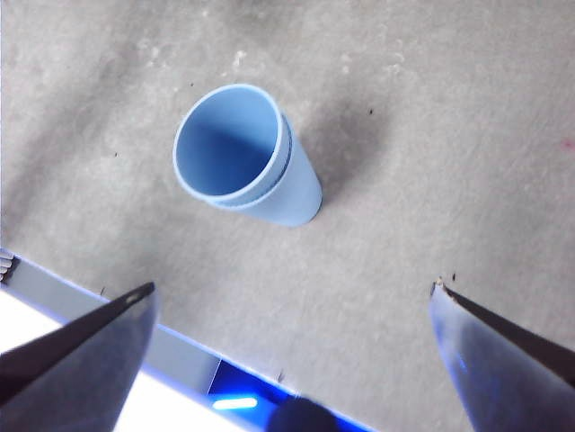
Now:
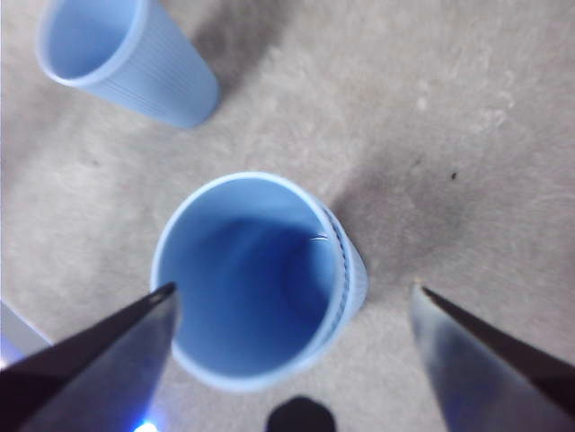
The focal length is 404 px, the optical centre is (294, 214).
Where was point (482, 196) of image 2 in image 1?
[390, 120]
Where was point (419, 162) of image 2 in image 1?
[347, 107]
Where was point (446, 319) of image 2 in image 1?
on the gripper
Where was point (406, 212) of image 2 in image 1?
[343, 141]
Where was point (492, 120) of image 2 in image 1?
[392, 71]
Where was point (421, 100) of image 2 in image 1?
[345, 67]
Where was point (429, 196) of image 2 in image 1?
[356, 128]
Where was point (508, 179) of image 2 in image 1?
[405, 106]
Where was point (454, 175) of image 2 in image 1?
[371, 111]
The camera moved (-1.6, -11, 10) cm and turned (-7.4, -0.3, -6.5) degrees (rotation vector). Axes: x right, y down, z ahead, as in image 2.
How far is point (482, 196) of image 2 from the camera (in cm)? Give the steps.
Same point in image 1: (390, 120)
Lens distortion: small
With the camera's turn undone = (390, 120) rotated by (7.4, 0.3, 6.5) degrees = (409, 75)
Shift in y = 75 − 196 = -121 px
Pixels from centre = 75 − 214 = -139 px
Depth = (focal length × move down − pixels from centre × move ahead) / shift = (404 × (-11) − (-139) × 10) / (-121) = (-4444 − (-1390)) / (-121) = -3054 / (-121) = 25.2 cm
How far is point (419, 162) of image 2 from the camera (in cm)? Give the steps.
Same point in image 1: (347, 107)
Lens distortion: small
With the camera's turn undone = (347, 107) rotated by (7.4, 0.3, 6.5) degrees = (367, 56)
Shift in y = 56 − 162 = -106 px
Pixels from centre = 56 − 214 = -158 px
Depth = (focal length × move down − pixels from centre × move ahead) / shift = (404 × (-11) − (-158) × 10) / (-106) = (-4444 − (-1580)) / (-106) = -2864 / (-106) = 27.0 cm
